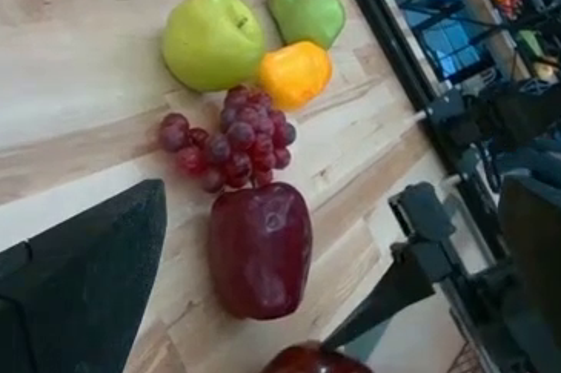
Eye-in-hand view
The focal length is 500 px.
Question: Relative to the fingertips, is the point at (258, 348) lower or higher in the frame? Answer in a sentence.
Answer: In the frame, the point at (258, 348) appears lower than the fingertips.

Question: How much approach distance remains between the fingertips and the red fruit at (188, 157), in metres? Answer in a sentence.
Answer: Along the tool axis, the red fruit at (188, 157) sits beyond the tool tip by 0.201 m.

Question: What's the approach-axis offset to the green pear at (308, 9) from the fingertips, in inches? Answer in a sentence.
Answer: The green pear at (308, 9) lies ahead of the gripper tips, along the gripper axis, by 16.5 in.

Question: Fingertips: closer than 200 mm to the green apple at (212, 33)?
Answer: No.

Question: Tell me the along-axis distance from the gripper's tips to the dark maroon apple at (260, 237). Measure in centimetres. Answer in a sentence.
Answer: Looking down the gripper's axis, the fingertips are behind the dark maroon apple at (260, 237) by 15.9 cm.

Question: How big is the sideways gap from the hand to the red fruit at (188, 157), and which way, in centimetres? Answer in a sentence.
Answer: To line the gripper up with the red fruit at (188, 157), it needs to move 7.6 cm left.

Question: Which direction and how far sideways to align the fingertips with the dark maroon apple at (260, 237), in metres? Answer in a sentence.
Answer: The sideways correction needed to align the end effector with the dark maroon apple at (260, 237) is 0.027 m left.

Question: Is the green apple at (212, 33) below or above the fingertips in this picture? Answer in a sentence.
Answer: The green apple at (212, 33) appears above the fingertips in the picture.

